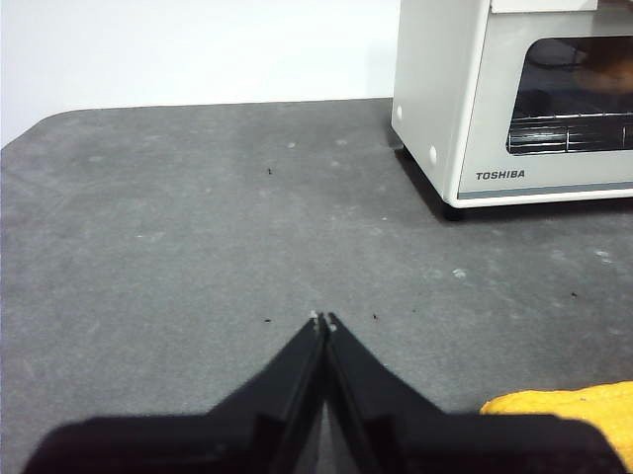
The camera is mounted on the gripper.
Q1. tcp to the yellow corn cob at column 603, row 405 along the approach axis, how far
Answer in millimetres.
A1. 61

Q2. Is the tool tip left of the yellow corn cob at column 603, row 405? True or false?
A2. True.

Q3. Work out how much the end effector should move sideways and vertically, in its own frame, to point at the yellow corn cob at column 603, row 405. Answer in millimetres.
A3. right: 127; down: 73

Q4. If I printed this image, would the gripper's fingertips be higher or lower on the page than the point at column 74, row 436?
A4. Higher.

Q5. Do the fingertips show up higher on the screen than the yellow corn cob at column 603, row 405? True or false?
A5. True.

